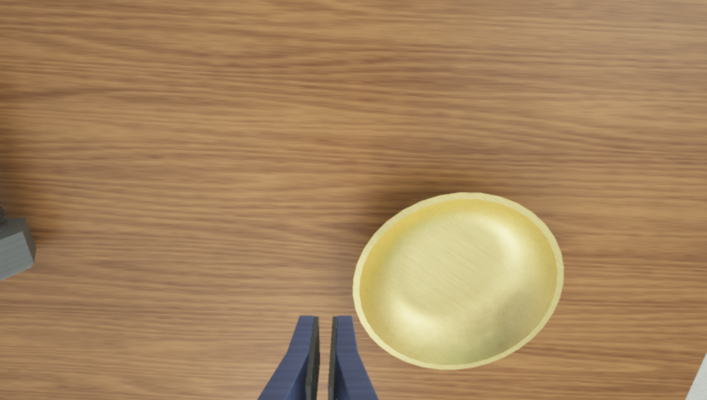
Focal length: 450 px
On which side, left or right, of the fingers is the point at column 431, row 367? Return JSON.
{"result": "right"}
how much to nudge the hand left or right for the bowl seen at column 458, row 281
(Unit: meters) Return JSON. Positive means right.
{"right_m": 0.064}
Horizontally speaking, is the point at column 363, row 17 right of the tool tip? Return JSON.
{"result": true}
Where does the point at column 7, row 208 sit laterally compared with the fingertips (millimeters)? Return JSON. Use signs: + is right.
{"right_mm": -159}
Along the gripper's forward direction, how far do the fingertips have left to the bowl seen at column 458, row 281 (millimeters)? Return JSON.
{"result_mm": 62}
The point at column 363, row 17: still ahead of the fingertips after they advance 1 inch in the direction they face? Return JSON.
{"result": true}
